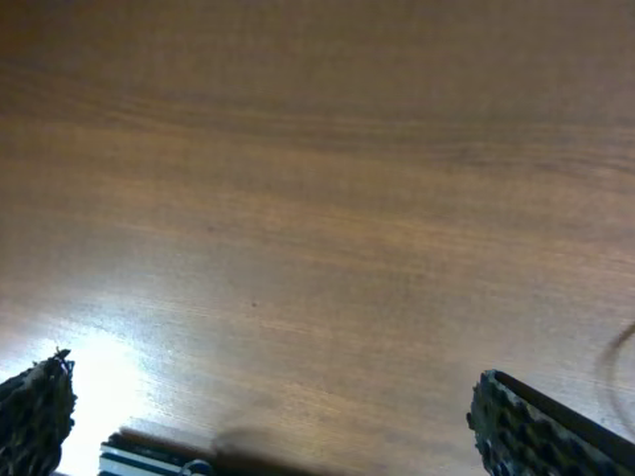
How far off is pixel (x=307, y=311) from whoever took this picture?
About 40 centimeters.
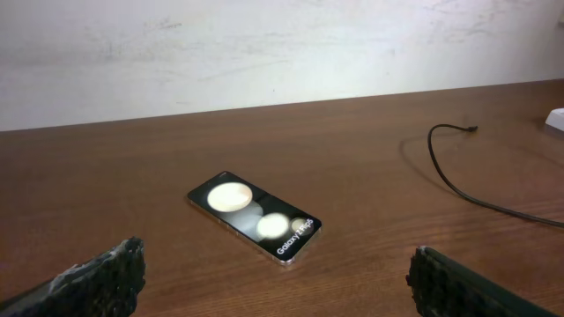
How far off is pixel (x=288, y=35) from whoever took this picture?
About 56 centimeters.
